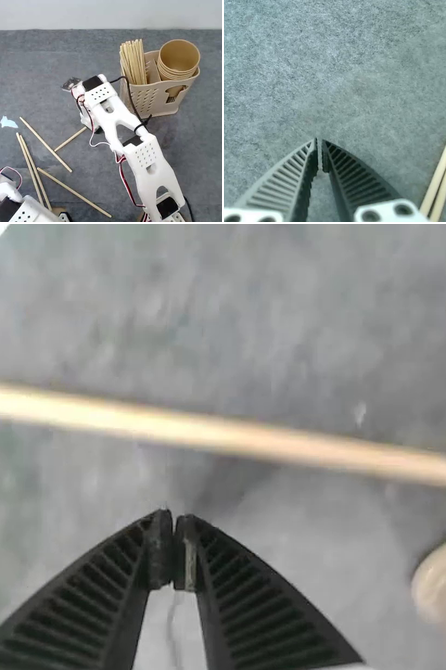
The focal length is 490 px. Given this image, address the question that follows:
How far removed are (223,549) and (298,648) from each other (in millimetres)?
31

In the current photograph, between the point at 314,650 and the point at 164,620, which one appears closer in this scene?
the point at 314,650

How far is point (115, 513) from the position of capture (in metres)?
0.134

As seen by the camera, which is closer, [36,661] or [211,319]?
[36,661]

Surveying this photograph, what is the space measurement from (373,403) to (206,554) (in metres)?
0.052

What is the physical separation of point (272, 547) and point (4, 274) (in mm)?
97

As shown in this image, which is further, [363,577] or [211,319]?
[363,577]

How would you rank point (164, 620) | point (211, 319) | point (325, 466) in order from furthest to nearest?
point (164, 620)
point (325, 466)
point (211, 319)

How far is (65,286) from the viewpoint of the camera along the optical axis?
0.100 metres

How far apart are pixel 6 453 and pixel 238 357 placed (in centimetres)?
6.6

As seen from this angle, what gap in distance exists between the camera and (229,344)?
107mm

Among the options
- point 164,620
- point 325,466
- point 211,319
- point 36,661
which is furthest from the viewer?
point 164,620

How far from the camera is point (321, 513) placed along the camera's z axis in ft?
0.439

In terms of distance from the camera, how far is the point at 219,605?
0.320ft

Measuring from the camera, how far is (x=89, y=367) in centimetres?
11.1

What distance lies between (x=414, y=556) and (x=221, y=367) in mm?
79

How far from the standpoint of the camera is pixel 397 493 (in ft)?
0.425

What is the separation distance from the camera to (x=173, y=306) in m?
0.102

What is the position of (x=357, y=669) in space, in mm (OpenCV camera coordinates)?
(21, 35, 80)

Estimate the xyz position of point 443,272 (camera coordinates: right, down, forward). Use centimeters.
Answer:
(4.3, -3.4, 9.8)

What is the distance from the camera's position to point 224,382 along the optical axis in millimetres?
113

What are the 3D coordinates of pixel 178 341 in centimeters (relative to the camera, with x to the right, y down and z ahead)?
(-1.0, -2.3, 10.7)
